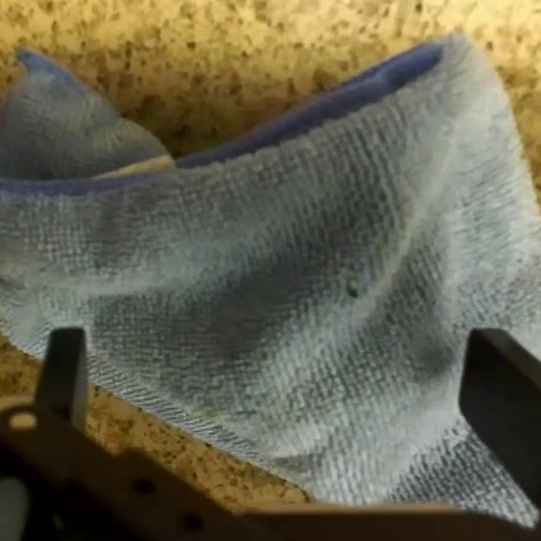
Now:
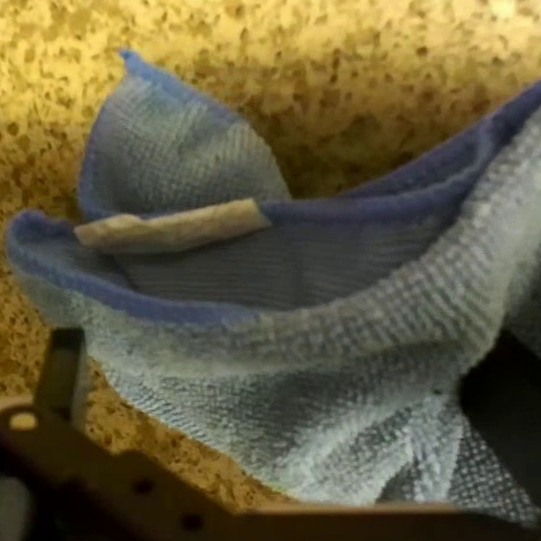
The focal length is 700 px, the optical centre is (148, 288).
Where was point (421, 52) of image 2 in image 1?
[190, 45]
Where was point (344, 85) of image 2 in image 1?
[136, 70]
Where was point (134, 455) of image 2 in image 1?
on the gripper
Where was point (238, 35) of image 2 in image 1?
[49, 27]
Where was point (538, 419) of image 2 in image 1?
on the gripper
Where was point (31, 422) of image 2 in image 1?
on the gripper
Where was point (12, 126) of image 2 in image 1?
out of view
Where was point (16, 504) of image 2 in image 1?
on the gripper
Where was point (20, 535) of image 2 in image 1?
on the gripper
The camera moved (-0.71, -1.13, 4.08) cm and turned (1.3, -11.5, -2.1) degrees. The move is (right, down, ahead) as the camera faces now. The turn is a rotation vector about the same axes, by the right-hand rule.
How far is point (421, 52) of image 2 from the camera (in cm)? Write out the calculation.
Same point in image 1: (190, 45)
Lens distortion: small
With the camera's turn undone = (190, 45) rotated by (-1.3, 11.5, 2.1) degrees = (343, 59)
Disparity in x = 343 - 421 = -78 px
Pixels from centre = 343 - 148 = 195 px
Depth = (focal length × move right - pixels from centre × move ahead) / disparity = (700 × (-0.71) - 195 × 4.08) / (-78) = (-497 - 795.6) / (-78) = -1292.6 / (-78) = 16.6 cm
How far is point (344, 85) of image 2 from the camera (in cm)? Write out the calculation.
Same point in image 1: (136, 70)
Lens distortion: small
With the camera's turn undone = (136, 70) rotated by (-1.3, 11.5, 2.1) degrees = (285, 86)
Disparity in x = 285 - 344 = -59 px
Pixels from centre = 285 - 148 = 137 px
Depth = (focal length × move right - pixels from centre × move ahead) / disparity = (700 × (-0.71) - 137 × 4.08) / (-59) = (-497 - 558.96) / (-59) = -1055.96 / (-59) = 17.9 cm
